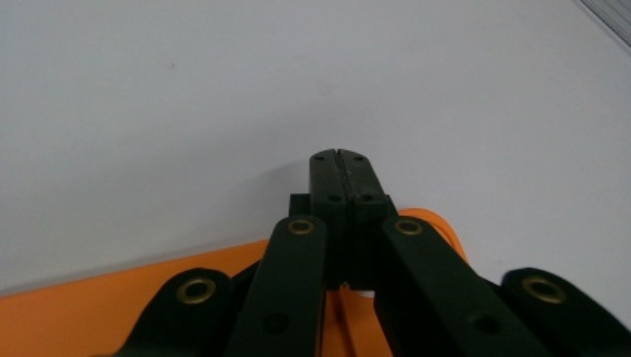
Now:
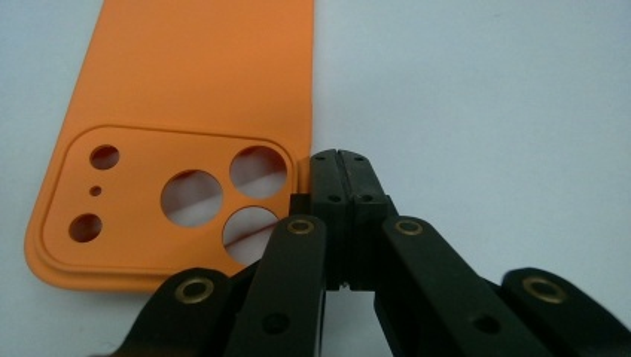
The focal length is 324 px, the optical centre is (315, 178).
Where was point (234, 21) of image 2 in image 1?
out of view
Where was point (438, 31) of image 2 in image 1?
out of view
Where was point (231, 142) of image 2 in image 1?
out of view
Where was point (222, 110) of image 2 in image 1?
out of view
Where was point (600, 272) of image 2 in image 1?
out of view
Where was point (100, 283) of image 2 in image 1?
out of view
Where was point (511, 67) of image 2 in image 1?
out of view
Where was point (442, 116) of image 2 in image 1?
out of view
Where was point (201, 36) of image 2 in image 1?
out of view
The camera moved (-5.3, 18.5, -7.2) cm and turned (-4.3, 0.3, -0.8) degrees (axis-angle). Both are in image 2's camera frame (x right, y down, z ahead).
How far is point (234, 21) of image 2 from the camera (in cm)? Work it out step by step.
In image 1: out of view, so can't triangulate
Depth by eye ≈ 11.8 cm
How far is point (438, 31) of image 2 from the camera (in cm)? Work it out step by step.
In image 1: out of view, so can't triangulate
Depth by eye ≈ 15.1 cm
